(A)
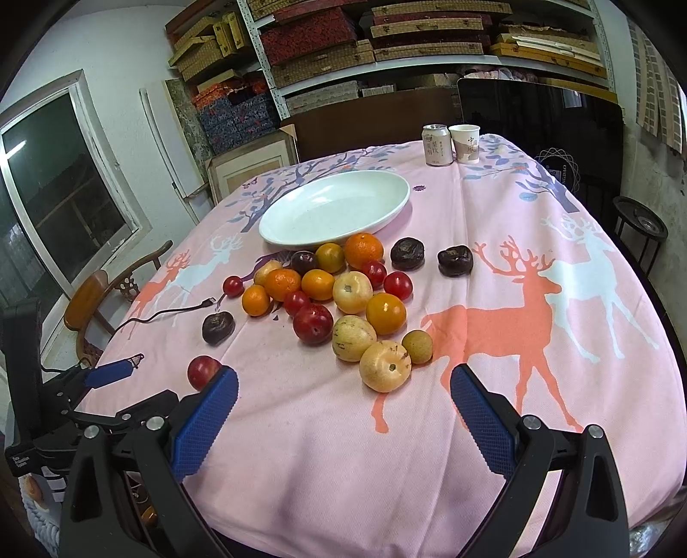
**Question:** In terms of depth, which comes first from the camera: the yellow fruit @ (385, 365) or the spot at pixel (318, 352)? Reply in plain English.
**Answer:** Looks like the yellow fruit @ (385, 365).

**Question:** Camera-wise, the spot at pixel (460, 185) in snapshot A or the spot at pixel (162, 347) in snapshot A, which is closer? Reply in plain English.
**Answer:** The closer one is the spot at pixel (162, 347) in snapshot A.

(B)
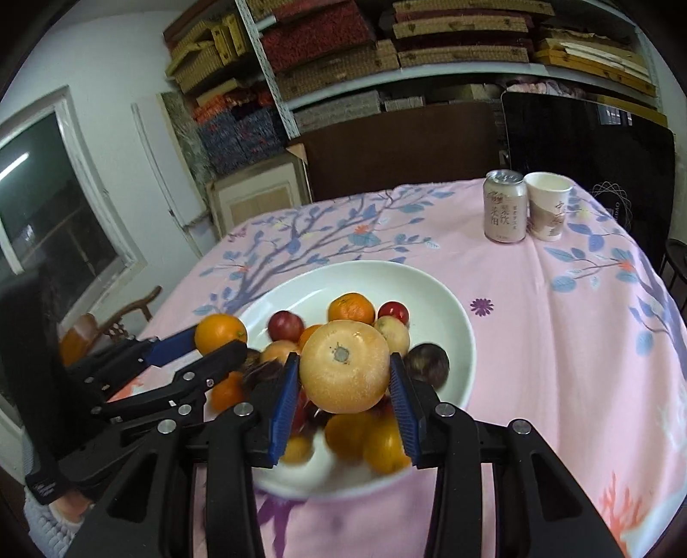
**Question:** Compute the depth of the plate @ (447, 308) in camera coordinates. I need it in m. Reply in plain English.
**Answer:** It's 0.231 m away.

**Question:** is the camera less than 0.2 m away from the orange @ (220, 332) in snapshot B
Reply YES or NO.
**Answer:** YES.

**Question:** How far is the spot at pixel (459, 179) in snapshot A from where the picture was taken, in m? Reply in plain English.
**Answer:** Estimated at 0.445 m.

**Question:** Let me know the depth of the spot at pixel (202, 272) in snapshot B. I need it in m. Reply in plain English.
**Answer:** Somewhere near 0.518 m.

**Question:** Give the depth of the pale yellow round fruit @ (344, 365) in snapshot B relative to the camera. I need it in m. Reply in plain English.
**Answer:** 0.104 m.

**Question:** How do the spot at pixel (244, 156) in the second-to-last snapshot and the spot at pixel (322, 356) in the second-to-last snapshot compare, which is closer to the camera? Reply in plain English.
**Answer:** Looks like the spot at pixel (322, 356) in the second-to-last snapshot.

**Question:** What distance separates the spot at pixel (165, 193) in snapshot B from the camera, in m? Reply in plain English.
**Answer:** Estimated at 1.100 m.

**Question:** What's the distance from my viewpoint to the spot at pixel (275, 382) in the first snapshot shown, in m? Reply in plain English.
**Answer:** Maybe 0.240 m.

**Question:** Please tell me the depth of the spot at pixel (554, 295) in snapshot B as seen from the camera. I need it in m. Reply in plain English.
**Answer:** Its depth is about 0.224 m.

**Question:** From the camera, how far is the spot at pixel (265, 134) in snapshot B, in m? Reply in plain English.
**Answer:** I'd say 1.137 m.

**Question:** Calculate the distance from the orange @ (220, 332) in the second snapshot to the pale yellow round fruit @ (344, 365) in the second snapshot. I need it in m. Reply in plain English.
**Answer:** It comes to 0.100 m.

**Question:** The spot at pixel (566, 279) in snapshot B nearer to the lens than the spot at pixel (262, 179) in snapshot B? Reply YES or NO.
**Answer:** YES.

